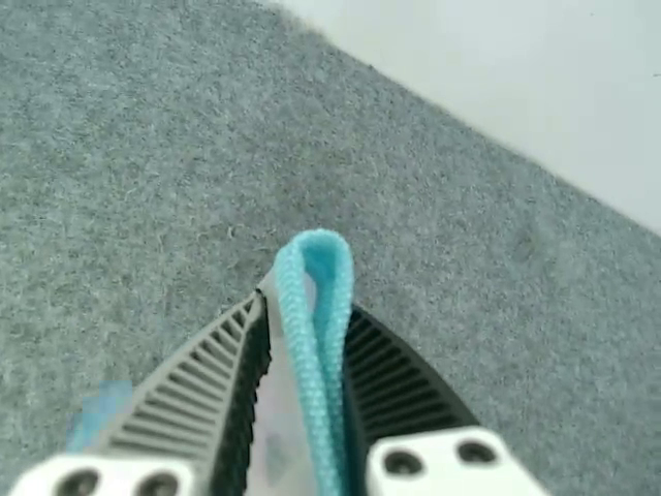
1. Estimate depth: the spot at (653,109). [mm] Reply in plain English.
The spot at (653,109) sits 351 millimeters from the camera.
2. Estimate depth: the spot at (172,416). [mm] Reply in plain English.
The spot at (172,416) sits 85 millimeters from the camera.
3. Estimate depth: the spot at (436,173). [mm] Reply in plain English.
The spot at (436,173) sits 289 millimeters from the camera.
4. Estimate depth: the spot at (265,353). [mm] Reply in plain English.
The spot at (265,353) sits 119 millimeters from the camera.
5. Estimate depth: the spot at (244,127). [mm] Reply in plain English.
The spot at (244,127) sits 252 millimeters from the camera.
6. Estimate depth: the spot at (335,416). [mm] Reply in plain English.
The spot at (335,416) sits 101 millimeters from the camera.
